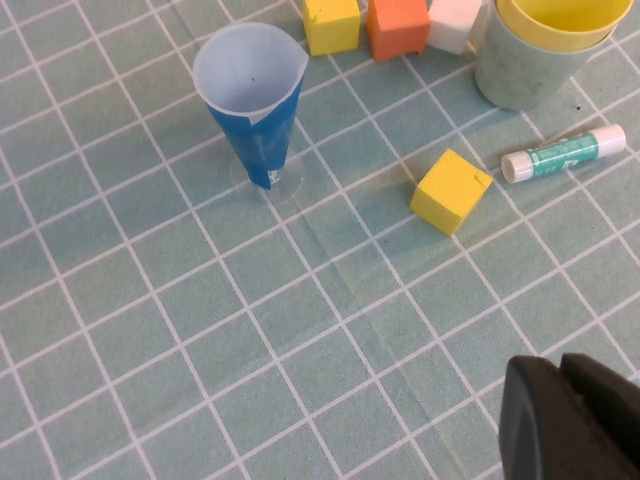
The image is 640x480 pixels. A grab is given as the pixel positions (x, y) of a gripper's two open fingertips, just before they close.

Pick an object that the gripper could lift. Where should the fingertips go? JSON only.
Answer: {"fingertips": [[411, 178], [482, 226]]}

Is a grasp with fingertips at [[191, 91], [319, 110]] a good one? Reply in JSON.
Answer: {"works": true}

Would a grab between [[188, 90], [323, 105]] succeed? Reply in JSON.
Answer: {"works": true}

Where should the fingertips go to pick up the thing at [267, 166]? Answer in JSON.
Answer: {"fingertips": [[183, 111], [329, 82]]}

